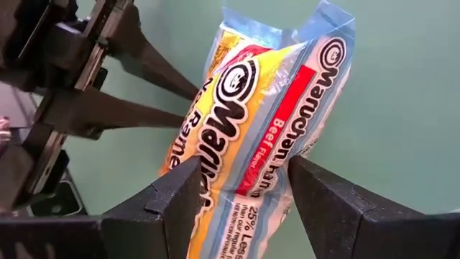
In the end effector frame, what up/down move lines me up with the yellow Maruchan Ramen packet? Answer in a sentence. Nudge it 45 mm up.
